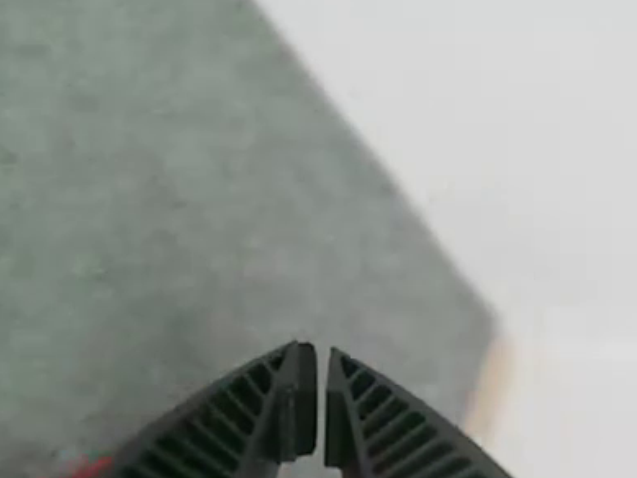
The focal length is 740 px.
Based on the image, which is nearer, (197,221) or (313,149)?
(197,221)

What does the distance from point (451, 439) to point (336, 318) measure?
1.334 ft

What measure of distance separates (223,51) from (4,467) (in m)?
0.26

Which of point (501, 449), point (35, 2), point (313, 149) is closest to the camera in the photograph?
point (35, 2)

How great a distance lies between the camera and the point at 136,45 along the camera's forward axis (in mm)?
414

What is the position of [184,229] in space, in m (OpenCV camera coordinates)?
(-0.076, -0.005, 0.423)

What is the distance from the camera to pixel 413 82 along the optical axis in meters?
0.49

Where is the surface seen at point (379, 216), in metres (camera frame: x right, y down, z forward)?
(0.046, -0.017, 0.556)

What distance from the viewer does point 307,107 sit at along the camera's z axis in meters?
0.51

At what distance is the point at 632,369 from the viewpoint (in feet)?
1.82

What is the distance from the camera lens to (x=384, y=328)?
545 millimetres

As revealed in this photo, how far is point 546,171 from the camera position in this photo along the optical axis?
499 millimetres

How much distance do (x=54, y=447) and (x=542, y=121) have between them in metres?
0.34

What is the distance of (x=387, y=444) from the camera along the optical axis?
104 millimetres

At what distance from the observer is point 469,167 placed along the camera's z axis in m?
0.53

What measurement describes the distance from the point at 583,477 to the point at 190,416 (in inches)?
20.24

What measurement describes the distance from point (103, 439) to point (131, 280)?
0.263 feet

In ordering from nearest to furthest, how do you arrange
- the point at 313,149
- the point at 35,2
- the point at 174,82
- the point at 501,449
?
the point at 35,2, the point at 174,82, the point at 313,149, the point at 501,449

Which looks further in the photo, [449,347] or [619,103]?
[449,347]

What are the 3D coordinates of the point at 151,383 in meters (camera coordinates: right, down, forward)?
(-0.088, 0.076, 0.397)

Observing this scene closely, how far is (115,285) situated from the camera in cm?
38.8

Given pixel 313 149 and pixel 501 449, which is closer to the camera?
pixel 313 149

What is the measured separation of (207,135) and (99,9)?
0.294ft
